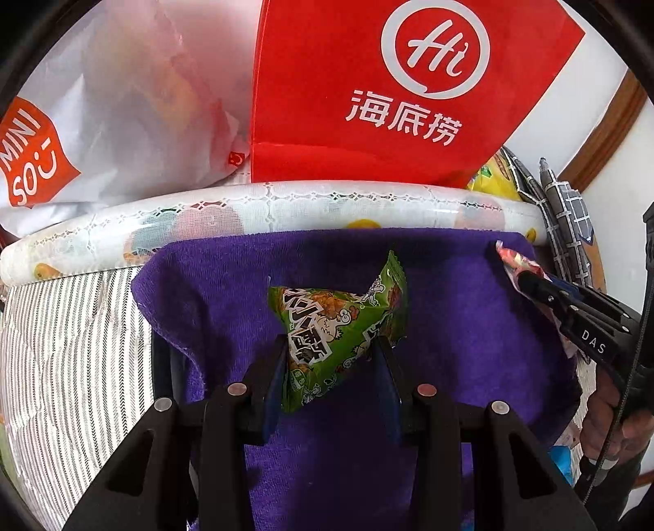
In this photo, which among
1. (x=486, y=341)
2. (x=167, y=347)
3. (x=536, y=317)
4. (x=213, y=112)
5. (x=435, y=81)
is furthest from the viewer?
(x=536, y=317)

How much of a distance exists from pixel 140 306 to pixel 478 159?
11.28 inches

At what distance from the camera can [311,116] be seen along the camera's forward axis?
0.483 ft

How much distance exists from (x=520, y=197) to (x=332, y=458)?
1.332ft

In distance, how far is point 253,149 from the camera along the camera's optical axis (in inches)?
6.43

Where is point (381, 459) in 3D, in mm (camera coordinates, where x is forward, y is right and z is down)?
(121, 31, 110)

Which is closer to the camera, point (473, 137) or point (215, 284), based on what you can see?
point (215, 284)

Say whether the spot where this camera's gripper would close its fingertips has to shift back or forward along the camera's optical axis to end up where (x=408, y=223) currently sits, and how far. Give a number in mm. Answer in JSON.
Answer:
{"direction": "forward", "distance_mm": 40}

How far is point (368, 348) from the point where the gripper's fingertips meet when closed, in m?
0.029

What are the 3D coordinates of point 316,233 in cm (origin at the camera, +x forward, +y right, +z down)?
(15.0, -0.8, -2.7)

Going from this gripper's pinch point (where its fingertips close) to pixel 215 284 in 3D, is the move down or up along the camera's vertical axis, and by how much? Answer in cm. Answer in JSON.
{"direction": "up", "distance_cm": 3.1}

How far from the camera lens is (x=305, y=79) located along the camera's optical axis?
12.0 cm

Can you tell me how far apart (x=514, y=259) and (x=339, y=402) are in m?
0.180

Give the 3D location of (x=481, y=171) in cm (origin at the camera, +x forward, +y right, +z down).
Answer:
(24.0, 17.9, -12.6)

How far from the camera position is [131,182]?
4.54 inches

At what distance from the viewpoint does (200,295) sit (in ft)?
0.445

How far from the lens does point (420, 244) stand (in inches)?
7.02

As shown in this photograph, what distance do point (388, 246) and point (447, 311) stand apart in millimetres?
71

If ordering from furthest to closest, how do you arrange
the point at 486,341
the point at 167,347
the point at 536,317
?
the point at 536,317 > the point at 486,341 > the point at 167,347

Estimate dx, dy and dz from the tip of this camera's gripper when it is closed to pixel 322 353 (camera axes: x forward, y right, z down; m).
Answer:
(-0.031, -0.003, -0.004)

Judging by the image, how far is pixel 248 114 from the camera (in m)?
0.209

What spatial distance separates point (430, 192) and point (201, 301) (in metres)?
0.182

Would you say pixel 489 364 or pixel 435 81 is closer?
pixel 435 81

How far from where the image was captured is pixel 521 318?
19.8cm

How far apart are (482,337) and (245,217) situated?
0.653ft

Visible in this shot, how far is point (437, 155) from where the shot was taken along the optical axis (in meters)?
0.187

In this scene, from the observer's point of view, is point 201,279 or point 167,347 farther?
point 201,279
